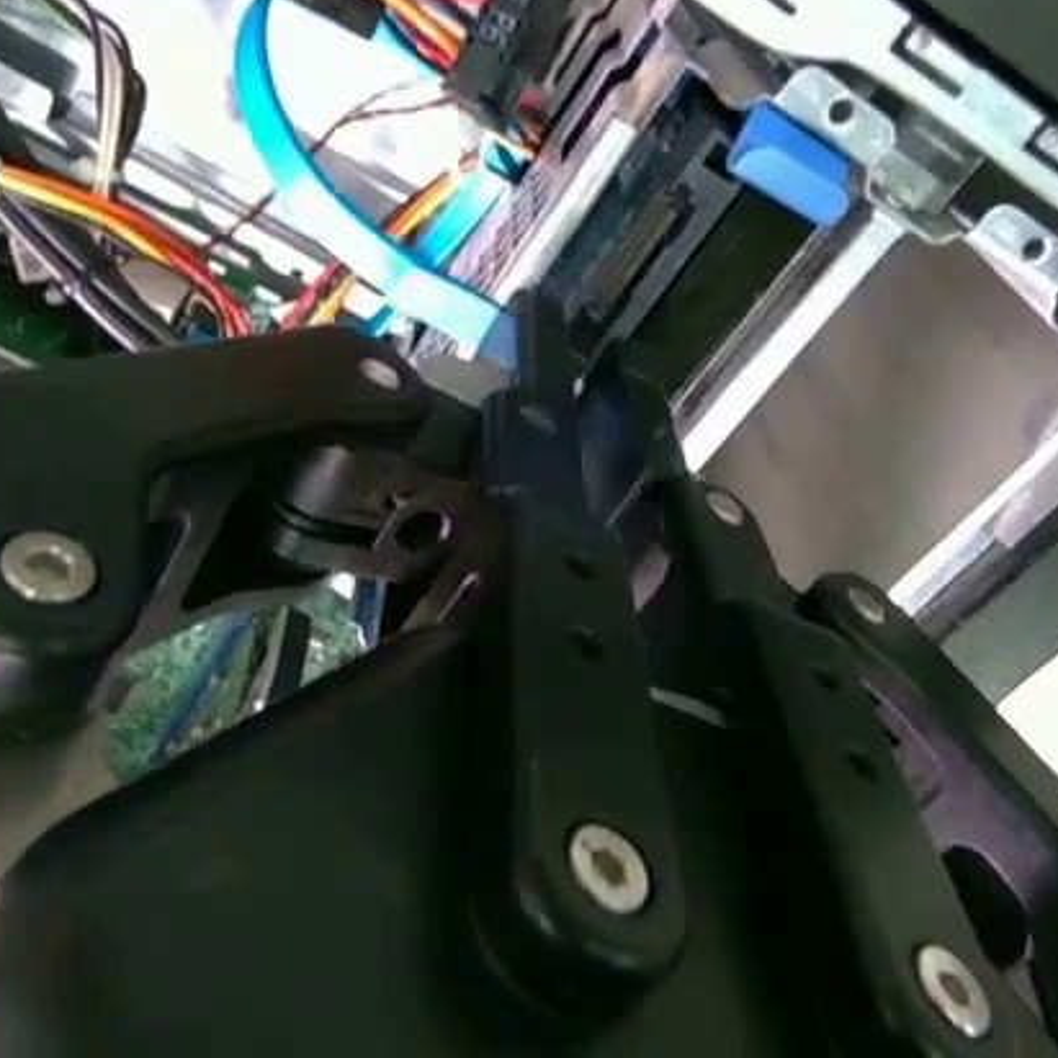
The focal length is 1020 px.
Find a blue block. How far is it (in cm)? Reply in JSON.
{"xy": [776, 155], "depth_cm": 13.4}
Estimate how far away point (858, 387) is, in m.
0.243
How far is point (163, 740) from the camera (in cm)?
40.4
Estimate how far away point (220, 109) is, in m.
0.292
